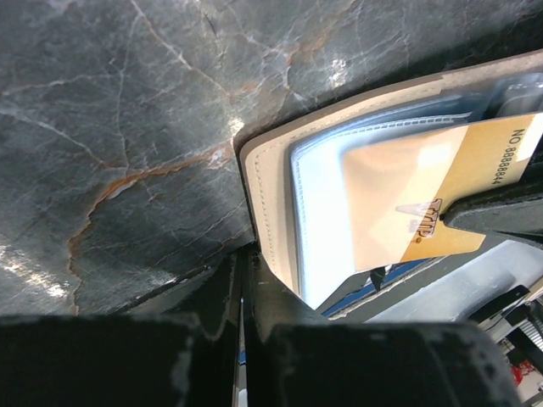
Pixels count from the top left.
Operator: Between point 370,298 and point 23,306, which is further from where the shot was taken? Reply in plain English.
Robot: That would be point 370,298.
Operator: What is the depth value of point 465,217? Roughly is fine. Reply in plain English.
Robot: Estimated at 5 inches.
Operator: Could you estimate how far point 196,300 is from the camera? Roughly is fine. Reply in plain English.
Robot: 3 inches from the camera.
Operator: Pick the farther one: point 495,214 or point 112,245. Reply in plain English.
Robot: Point 495,214, by depth.
